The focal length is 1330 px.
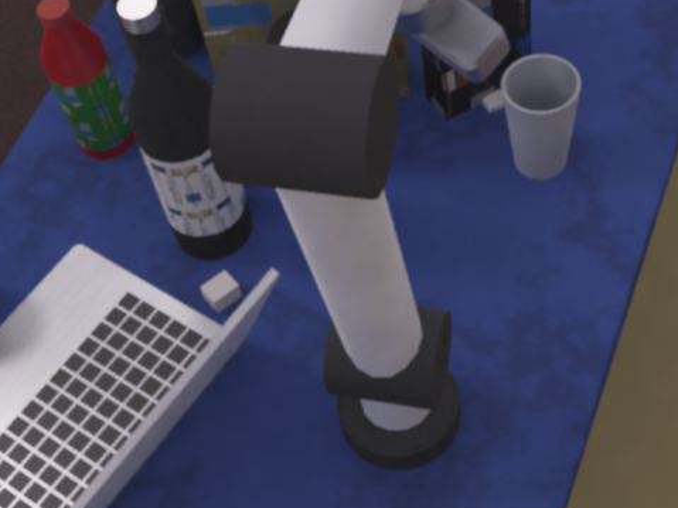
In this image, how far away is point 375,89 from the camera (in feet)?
2.265

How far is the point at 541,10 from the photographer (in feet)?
4.550

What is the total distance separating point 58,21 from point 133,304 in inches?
10.47

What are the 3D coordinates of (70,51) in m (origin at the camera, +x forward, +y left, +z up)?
(1.229, 0.248, 0.187)

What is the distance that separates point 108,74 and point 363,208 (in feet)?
1.856

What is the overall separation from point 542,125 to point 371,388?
31.2cm

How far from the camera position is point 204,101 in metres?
1.111

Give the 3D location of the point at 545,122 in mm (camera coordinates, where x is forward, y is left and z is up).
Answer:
(1182, -183, 117)

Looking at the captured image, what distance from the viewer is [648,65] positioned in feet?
4.355

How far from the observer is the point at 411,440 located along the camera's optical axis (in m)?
1.090

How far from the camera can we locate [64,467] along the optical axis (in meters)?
1.140

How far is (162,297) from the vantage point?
1.228 m

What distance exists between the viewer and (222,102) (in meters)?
0.699

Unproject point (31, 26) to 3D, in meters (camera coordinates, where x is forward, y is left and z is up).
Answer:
(1.965, 0.453, 0.336)

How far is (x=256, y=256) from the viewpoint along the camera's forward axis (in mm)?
1256
